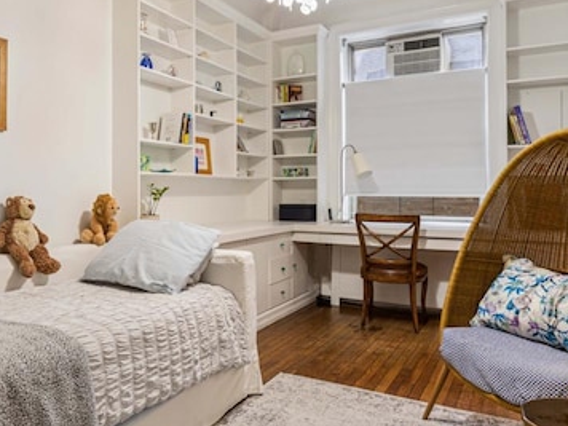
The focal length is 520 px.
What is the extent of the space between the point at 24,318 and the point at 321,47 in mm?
3644

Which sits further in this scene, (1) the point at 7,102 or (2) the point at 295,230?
(2) the point at 295,230

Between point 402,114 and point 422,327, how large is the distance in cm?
171

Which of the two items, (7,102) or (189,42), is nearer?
(7,102)

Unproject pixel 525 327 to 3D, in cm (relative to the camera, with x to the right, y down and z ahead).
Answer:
(90, 43, 222)

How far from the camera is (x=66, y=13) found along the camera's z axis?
273 cm

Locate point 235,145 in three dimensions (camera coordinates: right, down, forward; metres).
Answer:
(-0.39, -0.53, 4.07)

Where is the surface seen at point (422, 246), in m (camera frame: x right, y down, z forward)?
(0.94, 0.22, 3.89)

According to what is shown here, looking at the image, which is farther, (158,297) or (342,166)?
(342,166)

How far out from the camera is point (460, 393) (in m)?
2.77

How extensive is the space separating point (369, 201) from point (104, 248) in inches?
110

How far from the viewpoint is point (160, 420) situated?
188 centimetres

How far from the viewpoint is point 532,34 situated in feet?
14.0

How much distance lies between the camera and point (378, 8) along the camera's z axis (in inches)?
183

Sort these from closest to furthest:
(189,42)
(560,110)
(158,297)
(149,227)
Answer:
(158,297) < (149,227) < (189,42) < (560,110)

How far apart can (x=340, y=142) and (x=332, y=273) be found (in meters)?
1.14

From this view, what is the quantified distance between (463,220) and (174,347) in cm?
305

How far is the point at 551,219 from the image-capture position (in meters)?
2.49

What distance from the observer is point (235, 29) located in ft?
13.3

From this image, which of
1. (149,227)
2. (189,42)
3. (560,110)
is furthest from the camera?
(560,110)

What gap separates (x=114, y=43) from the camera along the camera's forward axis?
9.99 ft

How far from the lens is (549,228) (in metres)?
2.49

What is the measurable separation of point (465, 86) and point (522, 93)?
40cm
